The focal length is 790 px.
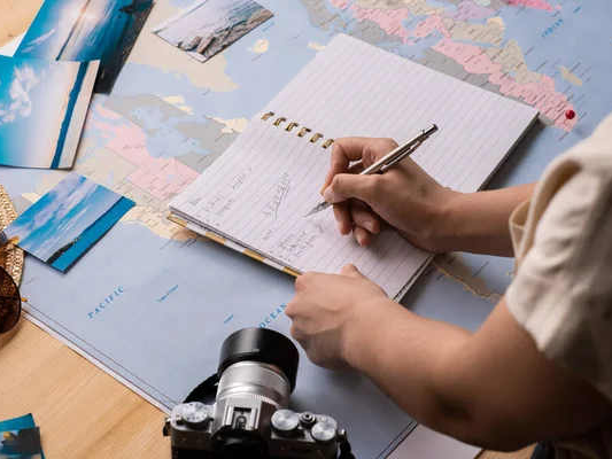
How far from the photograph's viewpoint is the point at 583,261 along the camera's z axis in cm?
50

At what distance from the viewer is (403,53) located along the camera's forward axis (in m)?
1.19

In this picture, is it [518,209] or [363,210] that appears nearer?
[518,209]

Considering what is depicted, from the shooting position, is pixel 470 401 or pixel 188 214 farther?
pixel 188 214

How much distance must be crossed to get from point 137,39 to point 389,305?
67 centimetres

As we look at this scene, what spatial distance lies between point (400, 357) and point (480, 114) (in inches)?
19.9

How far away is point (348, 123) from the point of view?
42.5 inches

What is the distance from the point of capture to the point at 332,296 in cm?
84

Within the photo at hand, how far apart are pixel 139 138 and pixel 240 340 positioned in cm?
41

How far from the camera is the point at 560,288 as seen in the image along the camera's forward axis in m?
0.50

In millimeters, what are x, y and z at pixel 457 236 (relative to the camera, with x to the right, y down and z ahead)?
(177, 9, 920)

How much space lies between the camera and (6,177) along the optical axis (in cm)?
105

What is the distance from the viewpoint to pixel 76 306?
917 mm

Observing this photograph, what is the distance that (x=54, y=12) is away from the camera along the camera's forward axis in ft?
4.15

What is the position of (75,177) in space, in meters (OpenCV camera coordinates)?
(-0.31, -0.07, 1.04)

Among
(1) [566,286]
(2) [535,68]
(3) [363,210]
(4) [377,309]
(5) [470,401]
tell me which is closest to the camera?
(1) [566,286]

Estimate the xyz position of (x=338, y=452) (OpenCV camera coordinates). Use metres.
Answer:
(0.03, 0.22, 0.78)

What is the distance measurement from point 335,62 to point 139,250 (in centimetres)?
42

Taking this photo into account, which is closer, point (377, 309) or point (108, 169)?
point (377, 309)

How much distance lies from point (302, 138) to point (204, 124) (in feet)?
0.48

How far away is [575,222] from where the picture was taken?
1.64 feet

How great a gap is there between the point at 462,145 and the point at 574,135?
0.16m

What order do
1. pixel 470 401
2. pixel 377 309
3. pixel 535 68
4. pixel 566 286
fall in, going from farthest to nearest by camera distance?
pixel 535 68 > pixel 377 309 > pixel 470 401 > pixel 566 286
